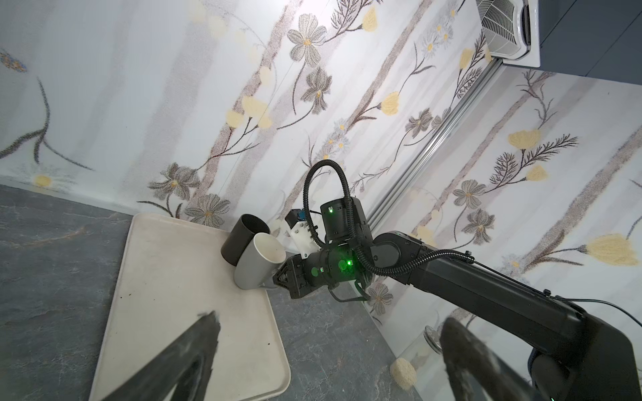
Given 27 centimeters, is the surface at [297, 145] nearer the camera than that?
Nope
